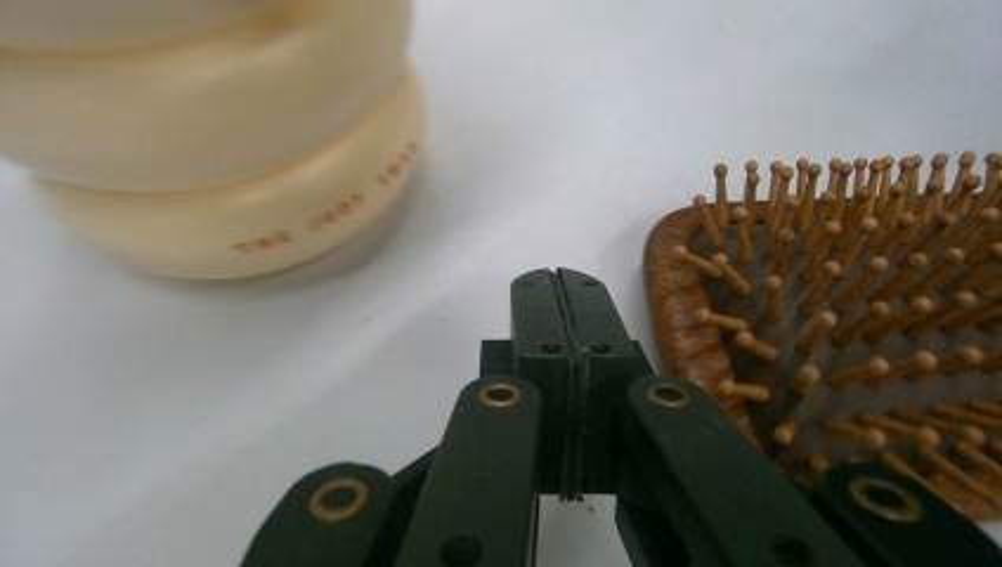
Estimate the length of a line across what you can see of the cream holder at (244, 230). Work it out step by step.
Physical span ~ 8.5 cm
Edge pixels: (95, 244), (419, 146)
Span in the image = sqrt((419 - 95)**2 + (244 - 146)**2) = 338 px
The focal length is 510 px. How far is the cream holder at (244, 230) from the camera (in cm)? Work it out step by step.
Depth = focal length * physical span / span in the image = 510 * 8.5 / 338 = 12.8 cm
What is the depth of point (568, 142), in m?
0.176
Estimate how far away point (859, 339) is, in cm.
10.2
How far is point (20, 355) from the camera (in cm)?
12.7
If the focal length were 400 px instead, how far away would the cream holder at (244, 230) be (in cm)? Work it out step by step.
Depth = focal length * physical span / span in the image = 400 * 8.5 / 338 = 10.1 cm
